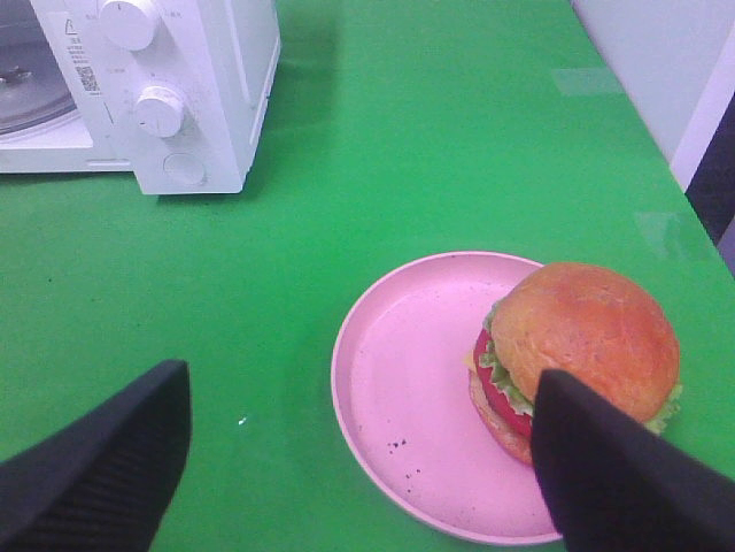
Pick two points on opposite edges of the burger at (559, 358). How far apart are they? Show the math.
Real size ≈ 12.2 cm
Endpoints: (470, 380), (673, 332)
Size in pixels = √((673 - 470)² + (380 - 332)²) = 209 px
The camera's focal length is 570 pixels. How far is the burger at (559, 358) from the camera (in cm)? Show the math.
Depth = focal length × real size / size in pixels = 570 × 12.2 / 209 = 33.3 cm
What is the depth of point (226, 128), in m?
0.472
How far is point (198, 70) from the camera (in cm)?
43.6
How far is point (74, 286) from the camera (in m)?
0.482
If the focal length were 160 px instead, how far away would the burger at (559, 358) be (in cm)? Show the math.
Depth = focal length × real size / size in pixels = 160 × 12.2 / 209 = 9.3 cm
